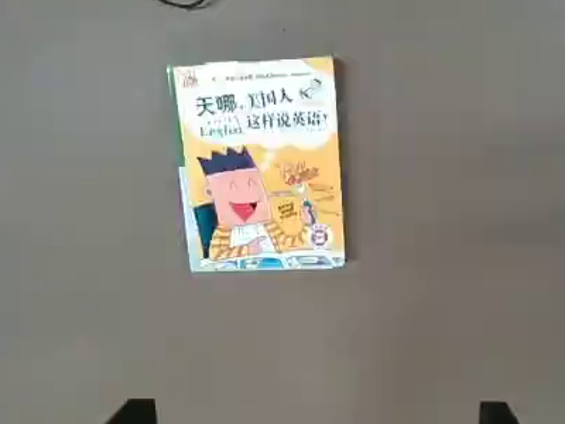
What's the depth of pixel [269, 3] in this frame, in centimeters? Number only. 61.4
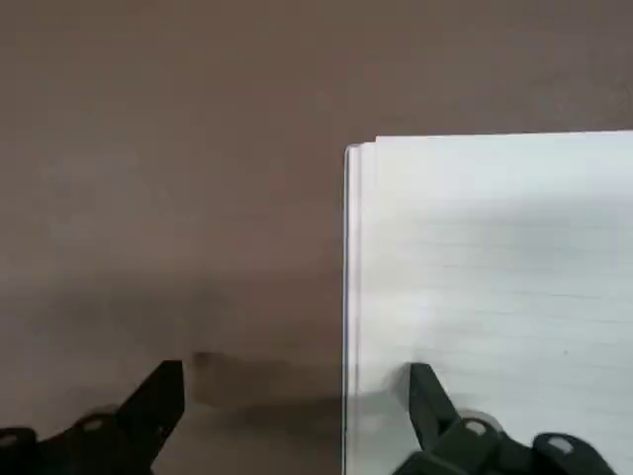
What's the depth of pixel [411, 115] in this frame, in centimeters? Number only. 14.7
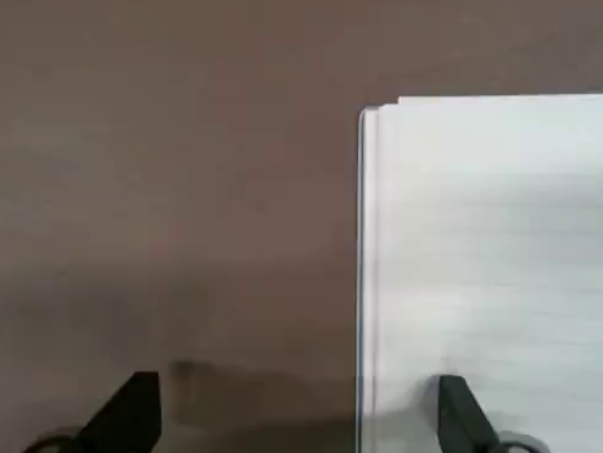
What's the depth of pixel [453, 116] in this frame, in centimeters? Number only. 13.8
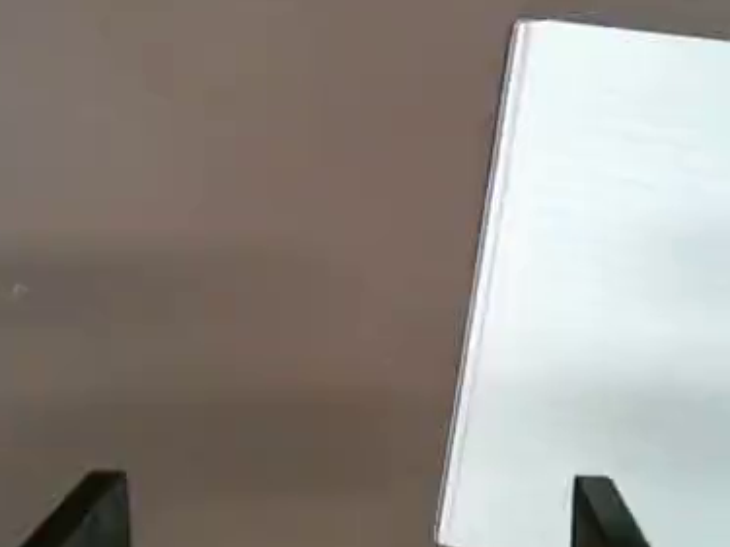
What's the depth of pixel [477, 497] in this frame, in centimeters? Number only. 30.7
